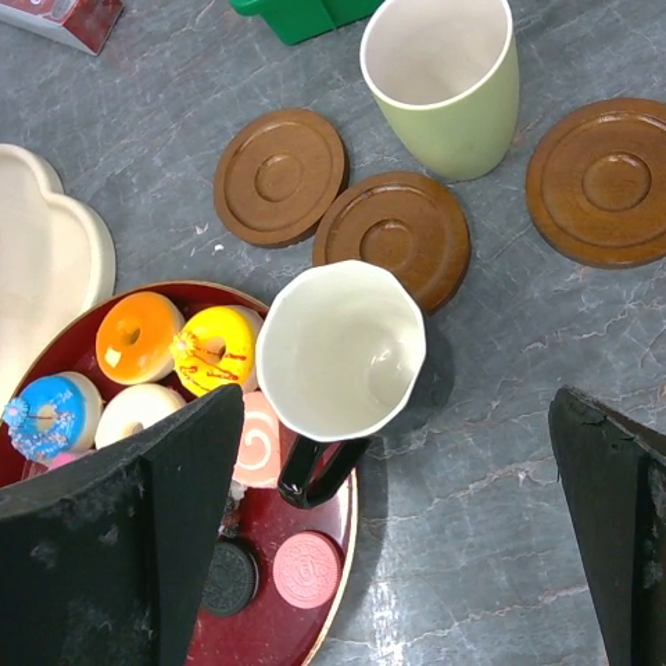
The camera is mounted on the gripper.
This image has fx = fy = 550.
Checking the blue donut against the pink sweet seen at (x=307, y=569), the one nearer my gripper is the pink sweet.
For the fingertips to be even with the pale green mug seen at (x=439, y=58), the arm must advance 26.6 cm.
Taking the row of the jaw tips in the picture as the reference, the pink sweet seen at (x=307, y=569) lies below it.
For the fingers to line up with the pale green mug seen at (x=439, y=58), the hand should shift 2.9 cm right.
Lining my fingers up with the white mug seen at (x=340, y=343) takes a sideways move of 3.1 cm left.
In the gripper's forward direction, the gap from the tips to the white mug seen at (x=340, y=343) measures 11.4 cm.
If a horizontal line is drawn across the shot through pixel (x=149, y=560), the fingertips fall above it.
